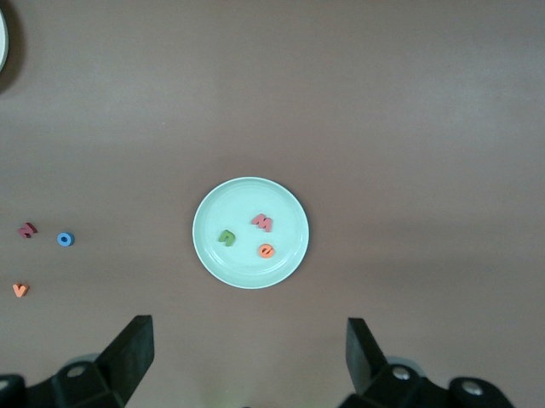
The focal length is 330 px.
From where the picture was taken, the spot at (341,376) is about 63.3 cm away.
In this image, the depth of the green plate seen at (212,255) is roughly 58.6 cm.
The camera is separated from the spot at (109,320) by 62.4 cm.
